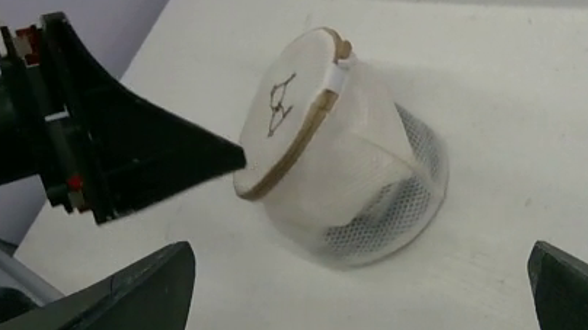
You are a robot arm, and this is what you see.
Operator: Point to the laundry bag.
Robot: (348, 165)
